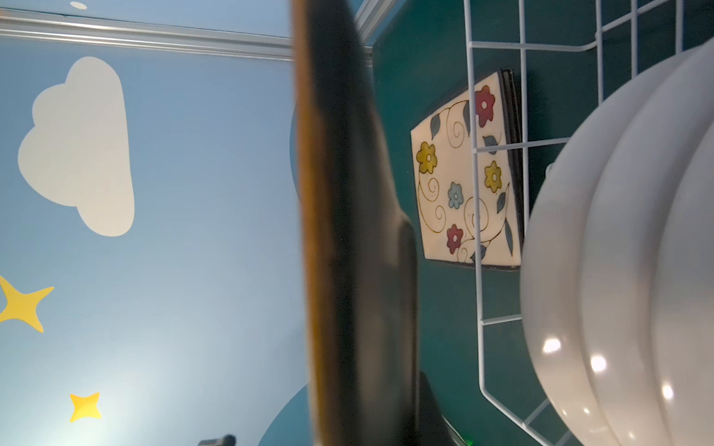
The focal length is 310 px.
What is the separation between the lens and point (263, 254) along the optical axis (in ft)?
2.391

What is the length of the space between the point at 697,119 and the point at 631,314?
5.7 cm

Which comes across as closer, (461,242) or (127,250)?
(461,242)

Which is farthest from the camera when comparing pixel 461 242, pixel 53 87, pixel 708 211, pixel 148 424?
pixel 148 424

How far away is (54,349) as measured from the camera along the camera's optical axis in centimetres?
61.6

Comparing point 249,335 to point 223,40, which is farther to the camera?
point 249,335

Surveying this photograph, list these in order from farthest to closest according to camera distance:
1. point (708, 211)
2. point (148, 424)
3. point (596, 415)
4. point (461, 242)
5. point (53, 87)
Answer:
point (148, 424) > point (53, 87) > point (461, 242) > point (596, 415) > point (708, 211)

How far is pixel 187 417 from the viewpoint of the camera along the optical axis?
27.39 inches

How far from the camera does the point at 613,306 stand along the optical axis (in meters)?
0.097

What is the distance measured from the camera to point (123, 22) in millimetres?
593

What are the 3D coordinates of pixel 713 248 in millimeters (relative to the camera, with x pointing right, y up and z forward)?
(94, -6, 75)

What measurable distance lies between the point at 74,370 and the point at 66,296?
13.2 cm

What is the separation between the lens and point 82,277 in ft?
2.043

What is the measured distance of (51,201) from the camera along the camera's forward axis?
60.3 centimetres

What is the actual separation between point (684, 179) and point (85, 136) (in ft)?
2.655

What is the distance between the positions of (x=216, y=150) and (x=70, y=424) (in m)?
0.554

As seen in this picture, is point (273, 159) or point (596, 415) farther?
point (273, 159)

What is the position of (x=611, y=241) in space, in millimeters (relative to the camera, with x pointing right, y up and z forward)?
(84, -6, 97)

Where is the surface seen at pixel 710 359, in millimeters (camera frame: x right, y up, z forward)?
(94, -34, 77)

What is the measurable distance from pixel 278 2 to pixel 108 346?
684 mm

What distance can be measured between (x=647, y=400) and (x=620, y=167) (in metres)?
0.071

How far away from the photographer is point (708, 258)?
0.076 metres

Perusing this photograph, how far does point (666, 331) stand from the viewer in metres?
0.085
